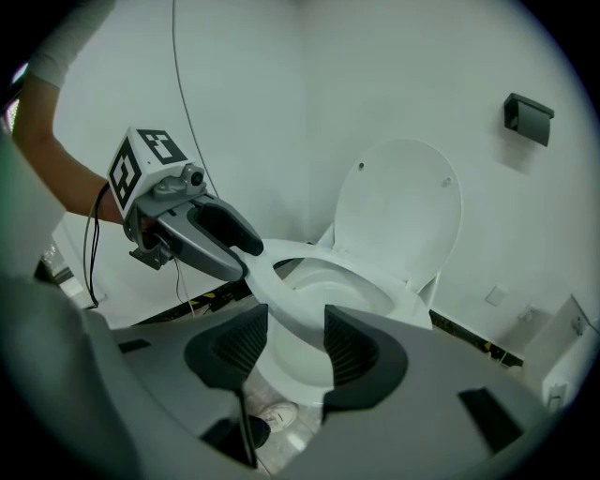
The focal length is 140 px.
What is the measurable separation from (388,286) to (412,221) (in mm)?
201

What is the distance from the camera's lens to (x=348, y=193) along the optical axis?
46.8 cm

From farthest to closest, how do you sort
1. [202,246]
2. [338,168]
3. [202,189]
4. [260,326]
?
[338,168], [202,189], [202,246], [260,326]

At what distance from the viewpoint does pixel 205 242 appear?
11.7 cm

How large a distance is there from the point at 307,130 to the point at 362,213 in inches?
31.81

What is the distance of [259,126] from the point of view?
65.0 centimetres

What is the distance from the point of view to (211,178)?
61.4 cm

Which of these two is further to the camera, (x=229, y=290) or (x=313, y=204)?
(x=313, y=204)

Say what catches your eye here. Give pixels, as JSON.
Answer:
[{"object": "seat", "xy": [281, 285]}]

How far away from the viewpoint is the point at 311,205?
3.571ft

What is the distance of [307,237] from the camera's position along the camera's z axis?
1.266m

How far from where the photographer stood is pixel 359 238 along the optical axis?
47.8 cm

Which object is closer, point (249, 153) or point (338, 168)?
point (249, 153)

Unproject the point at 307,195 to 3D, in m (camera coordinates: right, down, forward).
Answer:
(0.061, -0.335, 1.091)

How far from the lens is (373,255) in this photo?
1.470 feet

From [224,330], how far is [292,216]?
103.1 centimetres

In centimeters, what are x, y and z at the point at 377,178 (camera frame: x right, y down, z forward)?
(24.4, -18.6, 39.4)

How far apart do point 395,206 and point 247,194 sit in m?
0.730
